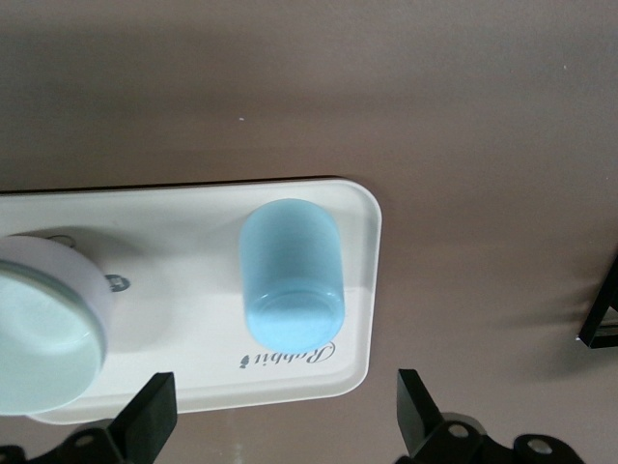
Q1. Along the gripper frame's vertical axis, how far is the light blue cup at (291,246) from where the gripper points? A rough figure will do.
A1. up: 5 cm

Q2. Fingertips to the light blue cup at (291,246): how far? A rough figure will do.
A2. 8 cm

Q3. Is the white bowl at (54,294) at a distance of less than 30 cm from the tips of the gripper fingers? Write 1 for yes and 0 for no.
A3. 1

